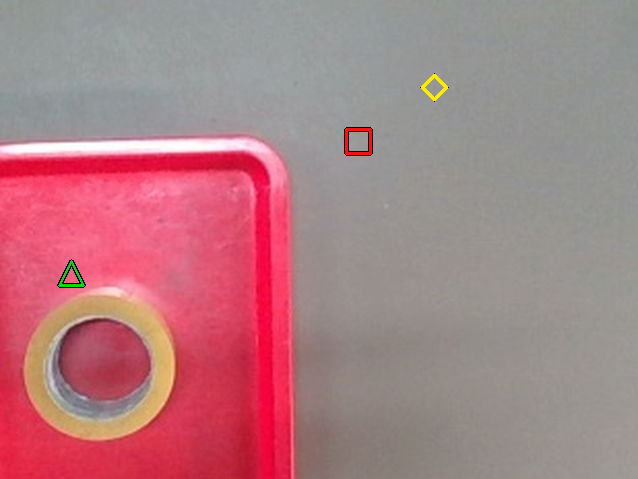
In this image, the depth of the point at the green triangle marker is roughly 24.0 inches.
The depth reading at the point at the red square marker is 25.2 inches.
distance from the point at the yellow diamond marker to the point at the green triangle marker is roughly 12.5 inches
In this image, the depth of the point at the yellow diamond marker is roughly 25.5 inches.
